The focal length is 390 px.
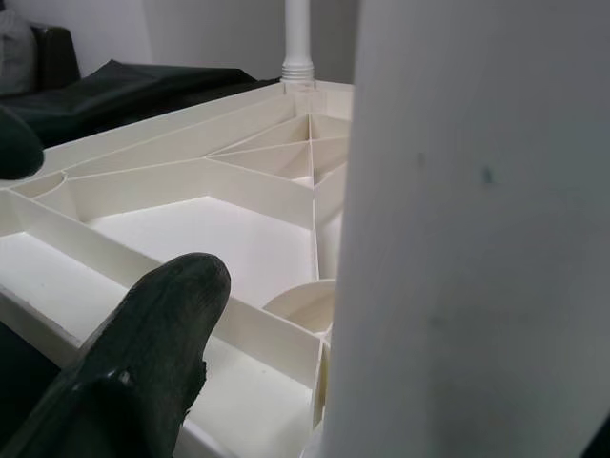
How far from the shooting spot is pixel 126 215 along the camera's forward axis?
26.5cm

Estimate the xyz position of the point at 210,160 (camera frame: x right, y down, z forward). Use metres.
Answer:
(-0.070, -0.047, 0.285)

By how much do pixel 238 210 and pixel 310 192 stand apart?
0.196ft

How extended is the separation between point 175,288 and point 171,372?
0.051 ft

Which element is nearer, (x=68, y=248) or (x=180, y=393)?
(x=180, y=393)

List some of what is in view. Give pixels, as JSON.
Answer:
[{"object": "leg", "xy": [477, 230]}]

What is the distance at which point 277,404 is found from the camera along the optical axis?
138 mm

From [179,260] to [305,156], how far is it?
252 millimetres

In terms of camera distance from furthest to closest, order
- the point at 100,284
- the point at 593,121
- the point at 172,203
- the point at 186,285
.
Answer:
1. the point at 172,203
2. the point at 100,284
3. the point at 186,285
4. the point at 593,121

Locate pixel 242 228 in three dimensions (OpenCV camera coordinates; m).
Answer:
(-0.040, 0.003, 0.251)

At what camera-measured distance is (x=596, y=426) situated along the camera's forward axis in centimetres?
6.2

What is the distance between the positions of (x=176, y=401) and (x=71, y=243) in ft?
0.579

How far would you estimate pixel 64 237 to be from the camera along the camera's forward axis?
21.1 centimetres

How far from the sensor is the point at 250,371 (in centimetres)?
14.8

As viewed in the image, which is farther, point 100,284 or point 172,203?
point 172,203

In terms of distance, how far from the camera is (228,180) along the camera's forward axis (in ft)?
0.918

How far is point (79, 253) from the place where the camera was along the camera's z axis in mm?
206

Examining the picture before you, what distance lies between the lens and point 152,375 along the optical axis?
0.060 meters
